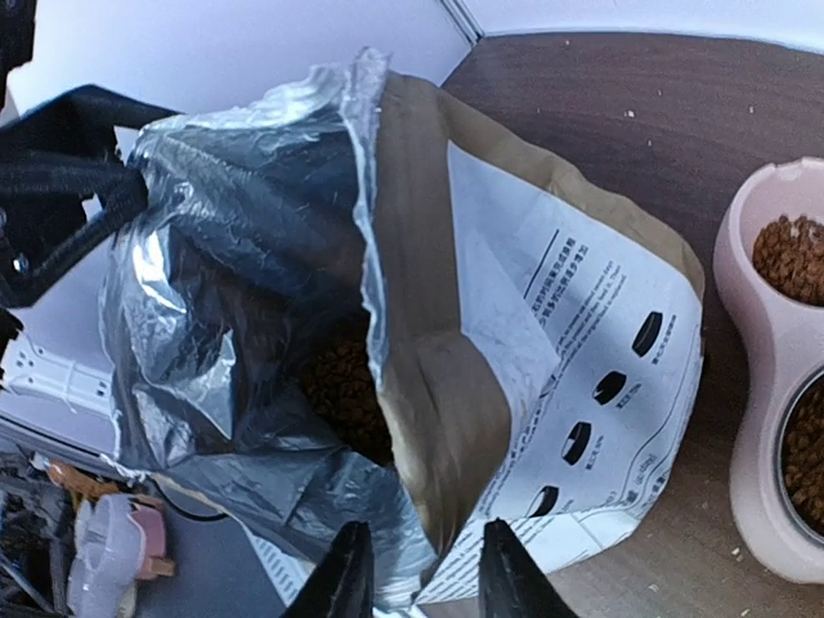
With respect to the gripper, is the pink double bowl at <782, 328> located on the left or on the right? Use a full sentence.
With the gripper as reference, the pink double bowl at <782, 328> sits to the right.

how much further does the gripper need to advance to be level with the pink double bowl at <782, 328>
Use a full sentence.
Looking down the gripper's axis, the fingertips are behind the pink double bowl at <782, 328> by 4.8 inches.

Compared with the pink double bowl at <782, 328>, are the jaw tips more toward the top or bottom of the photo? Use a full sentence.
The jaw tips are nearer the bottom of the photo than the pink double bowl at <782, 328>.

